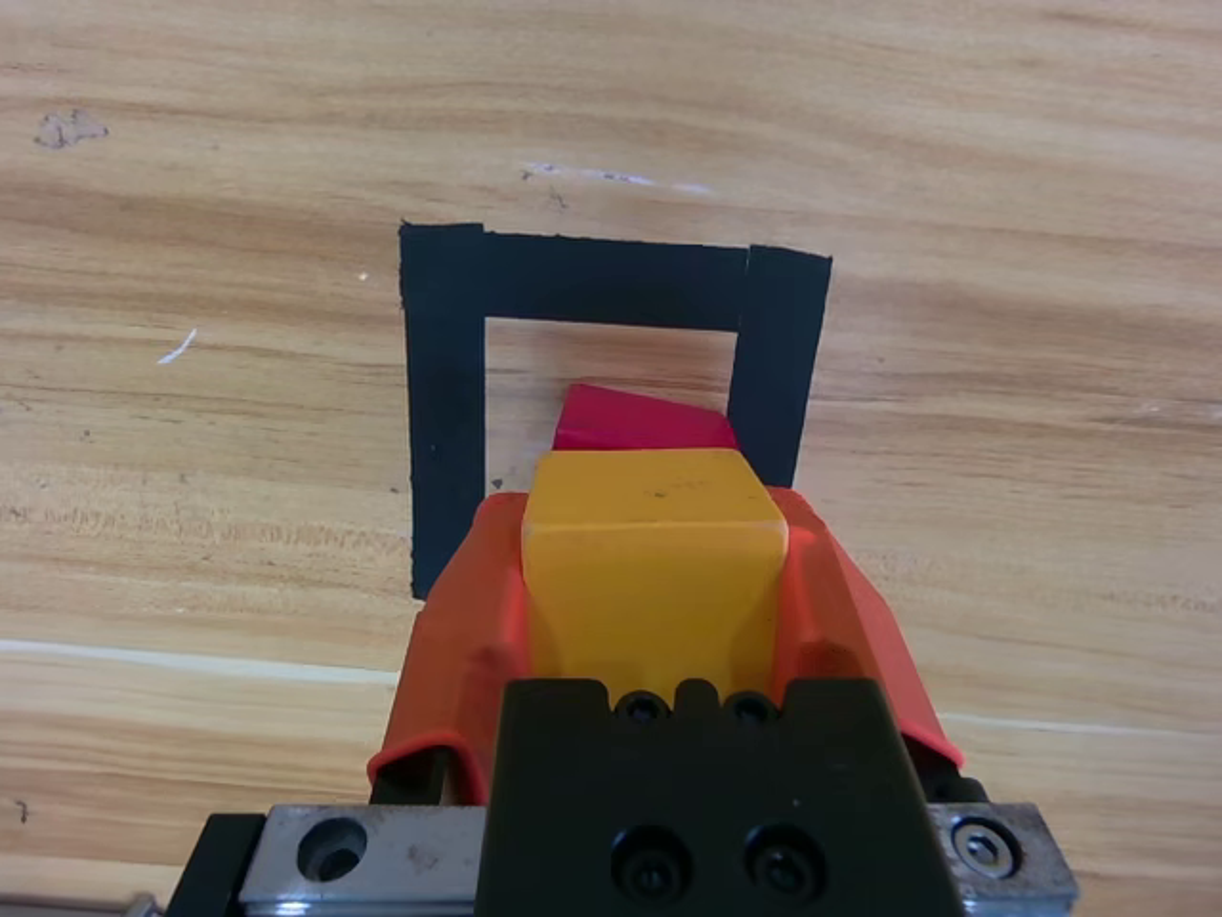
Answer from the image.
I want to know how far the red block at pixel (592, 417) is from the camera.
179 mm
